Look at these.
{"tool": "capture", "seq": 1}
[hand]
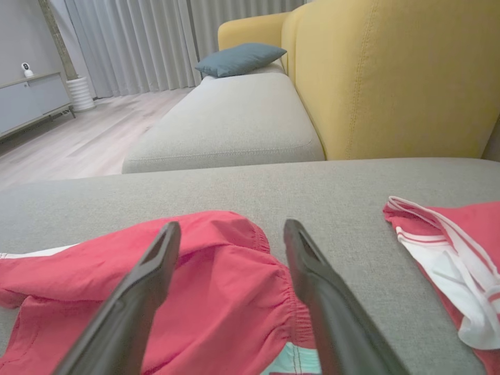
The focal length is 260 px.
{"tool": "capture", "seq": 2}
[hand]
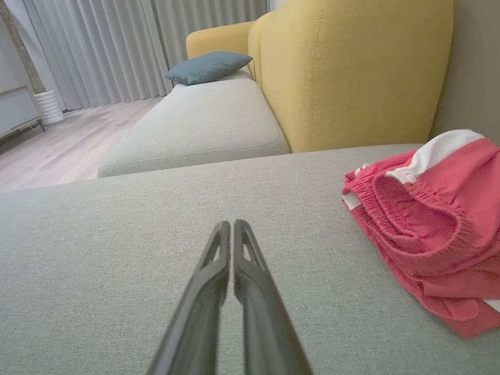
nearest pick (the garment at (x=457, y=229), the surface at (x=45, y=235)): the garment at (x=457, y=229)
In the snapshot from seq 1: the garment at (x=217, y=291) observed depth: 17.2 centimeters
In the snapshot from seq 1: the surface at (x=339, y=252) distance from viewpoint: 27.1 centimeters
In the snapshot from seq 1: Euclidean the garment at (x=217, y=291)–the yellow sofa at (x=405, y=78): 52.4 centimeters
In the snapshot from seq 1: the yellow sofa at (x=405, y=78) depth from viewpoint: 50.1 centimeters
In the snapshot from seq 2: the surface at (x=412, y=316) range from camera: 21.1 centimeters
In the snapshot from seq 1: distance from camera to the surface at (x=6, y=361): 18.3 centimeters
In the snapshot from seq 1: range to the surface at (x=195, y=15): 330.3 centimeters
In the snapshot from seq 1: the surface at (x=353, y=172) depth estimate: 42.7 centimeters
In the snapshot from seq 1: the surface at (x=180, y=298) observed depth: 19.1 centimeters
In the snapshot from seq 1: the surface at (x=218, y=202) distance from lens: 36.8 centimeters
